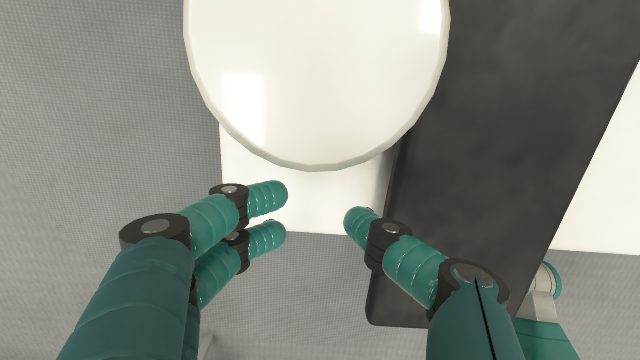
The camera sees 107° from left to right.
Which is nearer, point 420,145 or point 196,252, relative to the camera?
point 196,252

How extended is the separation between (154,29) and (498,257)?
107.1cm

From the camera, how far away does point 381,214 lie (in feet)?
0.640

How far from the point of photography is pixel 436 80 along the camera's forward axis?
7.9 cm

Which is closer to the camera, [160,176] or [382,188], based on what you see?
[382,188]

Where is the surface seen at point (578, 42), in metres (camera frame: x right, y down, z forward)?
(0.144, -0.077, 0.134)

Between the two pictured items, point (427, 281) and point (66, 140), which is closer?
point (427, 281)

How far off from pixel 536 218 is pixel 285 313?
4.196 ft

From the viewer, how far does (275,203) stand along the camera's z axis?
11.3cm

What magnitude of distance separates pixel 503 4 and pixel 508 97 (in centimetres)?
4.9

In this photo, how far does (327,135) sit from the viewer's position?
0.267ft

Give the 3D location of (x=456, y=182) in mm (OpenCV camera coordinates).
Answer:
(93, 2, 162)

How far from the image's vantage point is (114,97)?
2.831 ft

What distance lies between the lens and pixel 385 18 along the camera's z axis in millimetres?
70

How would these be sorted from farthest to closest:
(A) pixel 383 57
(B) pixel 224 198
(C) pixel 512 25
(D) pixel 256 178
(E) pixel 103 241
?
(E) pixel 103 241, (D) pixel 256 178, (C) pixel 512 25, (B) pixel 224 198, (A) pixel 383 57

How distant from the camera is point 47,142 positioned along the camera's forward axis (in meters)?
0.918

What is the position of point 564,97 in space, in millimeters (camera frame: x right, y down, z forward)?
(147, -50, 144)

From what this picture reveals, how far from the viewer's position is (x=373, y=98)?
3.04 inches

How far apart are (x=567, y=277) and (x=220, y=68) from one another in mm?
1694

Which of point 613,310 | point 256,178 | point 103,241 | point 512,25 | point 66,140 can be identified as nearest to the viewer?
point 512,25

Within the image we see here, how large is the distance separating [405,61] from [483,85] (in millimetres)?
99

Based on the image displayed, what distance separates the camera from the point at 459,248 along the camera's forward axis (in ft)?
0.592

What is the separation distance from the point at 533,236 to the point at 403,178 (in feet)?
0.364
